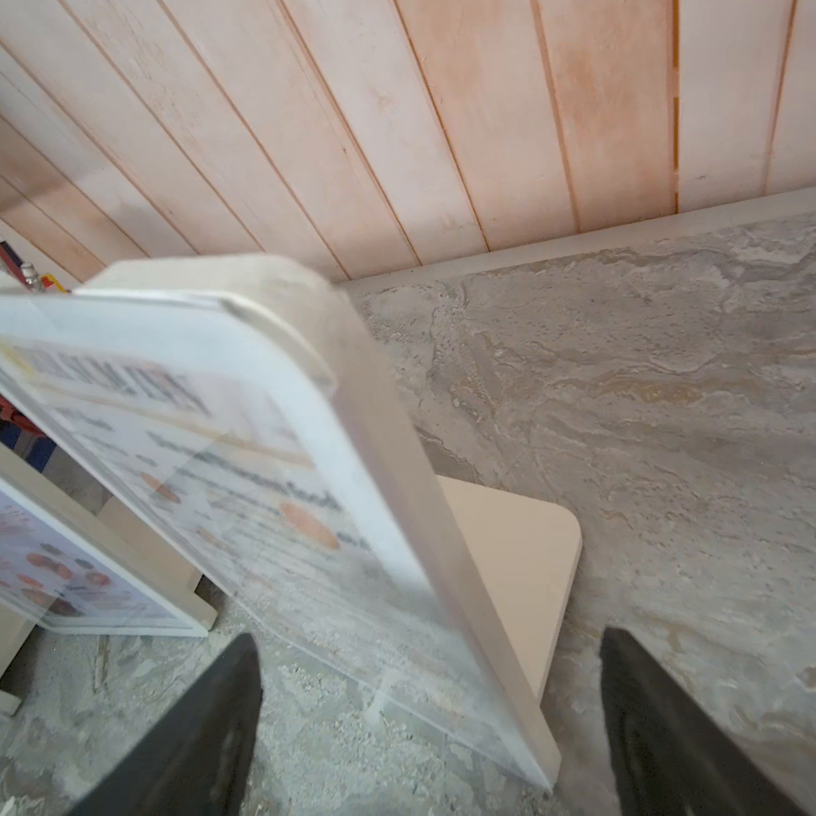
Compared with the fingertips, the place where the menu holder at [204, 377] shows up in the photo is higher.
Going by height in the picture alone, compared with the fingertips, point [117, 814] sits lower.
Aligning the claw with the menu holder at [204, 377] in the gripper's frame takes 4 centimeters to the left and 5 centimeters up.
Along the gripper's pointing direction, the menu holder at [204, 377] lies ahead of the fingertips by 1 centimeter.
